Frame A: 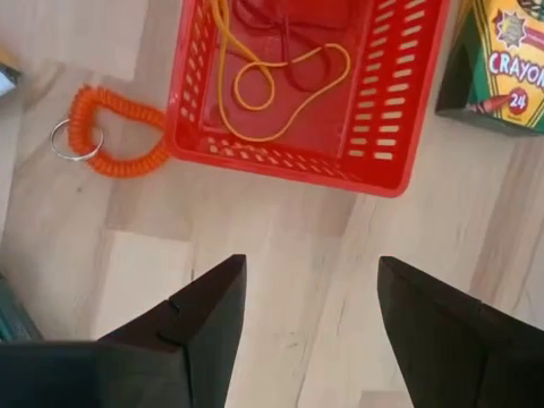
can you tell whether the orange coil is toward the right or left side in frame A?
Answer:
Left.
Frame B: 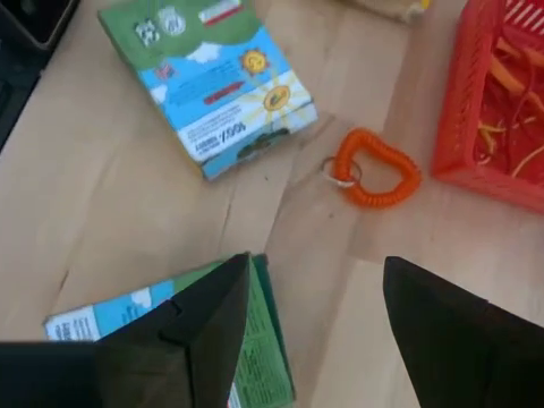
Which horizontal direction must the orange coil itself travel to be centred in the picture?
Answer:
Left.
